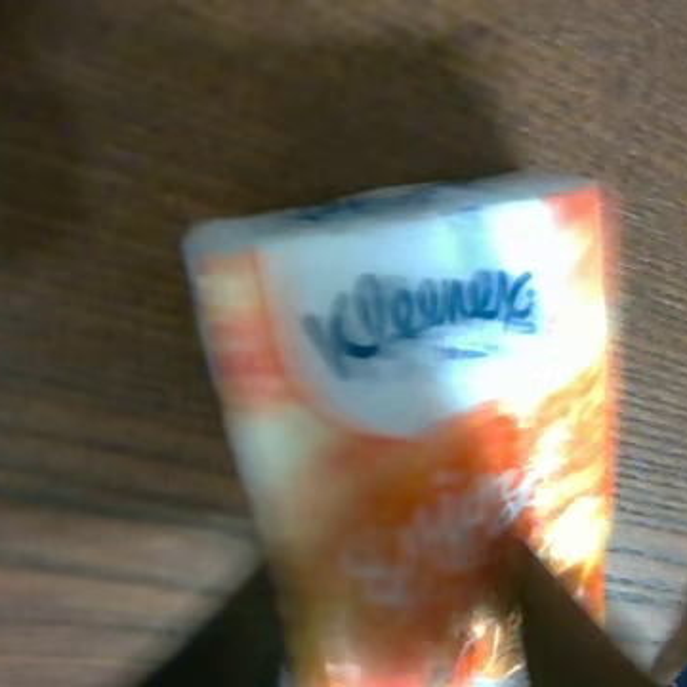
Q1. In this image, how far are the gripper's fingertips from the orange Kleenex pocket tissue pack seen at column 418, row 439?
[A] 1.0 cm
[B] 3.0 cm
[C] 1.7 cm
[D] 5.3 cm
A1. [B]

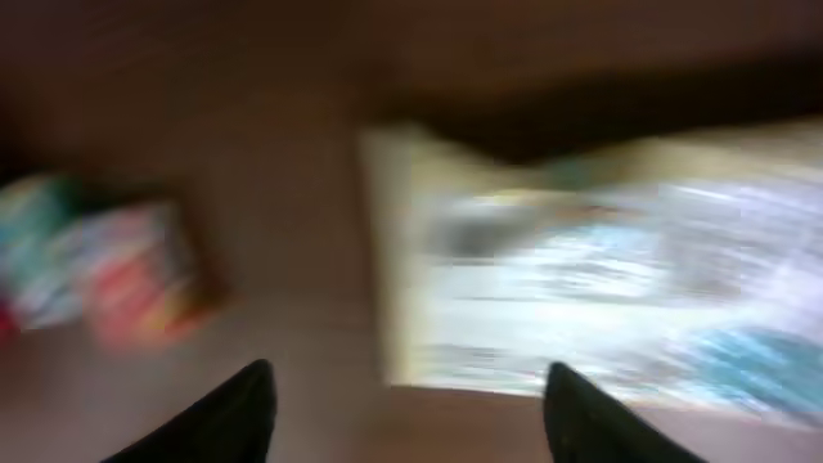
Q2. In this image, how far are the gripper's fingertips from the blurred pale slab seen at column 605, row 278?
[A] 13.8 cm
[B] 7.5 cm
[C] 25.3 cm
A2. [A]

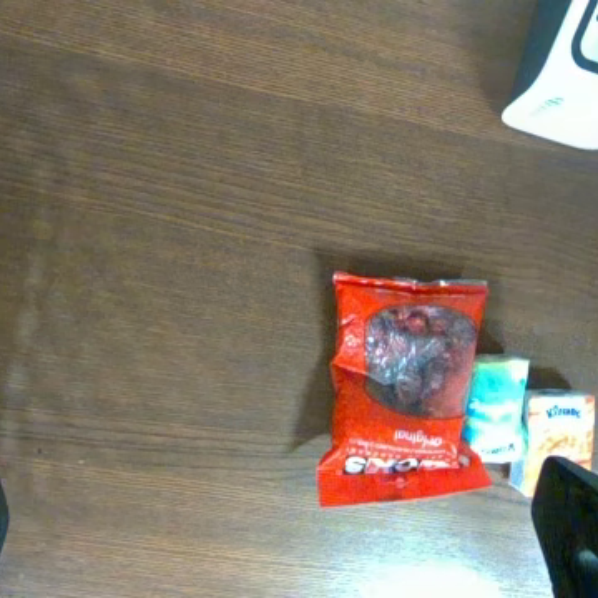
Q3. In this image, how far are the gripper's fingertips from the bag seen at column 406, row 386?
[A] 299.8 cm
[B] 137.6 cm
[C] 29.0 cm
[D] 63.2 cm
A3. [C]

